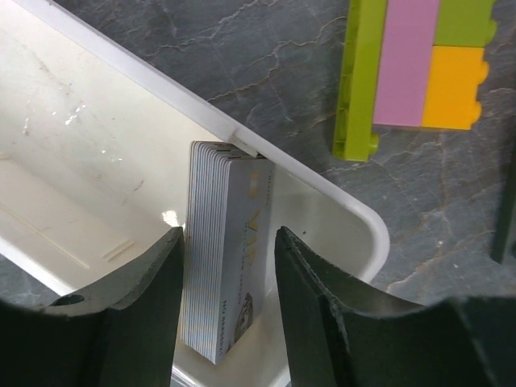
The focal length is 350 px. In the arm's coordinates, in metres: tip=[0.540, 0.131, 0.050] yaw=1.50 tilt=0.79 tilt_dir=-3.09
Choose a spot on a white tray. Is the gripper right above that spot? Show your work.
White tray: pixel (46, 129)
Going straight down, the gripper lands at: (229, 233)
Gap right in the picture ~ -0.109 m
Gap up in the picture ~ 0.048 m
Picture right, in the arm's axes = (cos(yaw), sin(yaw)) = (cos(1.50), sin(1.50)) = (0.071, 0.997)
Picture up, in the arm's axes = (-sin(yaw), cos(yaw)) = (-0.997, 0.071)
Move = gap right * picture right + gap up * picture up = -0.109 * (0.071, 0.997) + 0.048 * (-0.997, 0.071) = (-0.056, -0.105) m
New position = tip + move = (0.540, 0.131) + (-0.056, -0.105) = (0.484, 0.026) m
Distance to move = sqrt((-0.056)**2 + (-0.105)**2) = 0.119 m
Lined up (within 0.02 m)? 0.119 >= 0.02, so no
